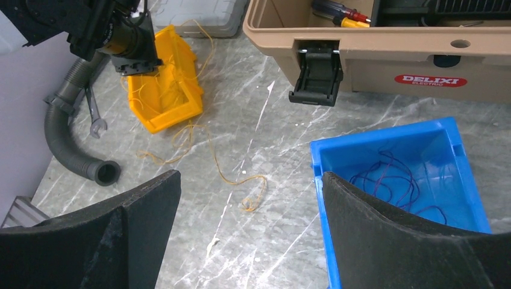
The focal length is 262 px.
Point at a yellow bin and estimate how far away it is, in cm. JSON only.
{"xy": [162, 96], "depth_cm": 56.6}
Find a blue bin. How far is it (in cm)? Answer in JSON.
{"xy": [386, 135], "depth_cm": 28.7}
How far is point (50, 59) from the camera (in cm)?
62.7
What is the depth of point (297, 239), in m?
0.40
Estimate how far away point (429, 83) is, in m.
0.34
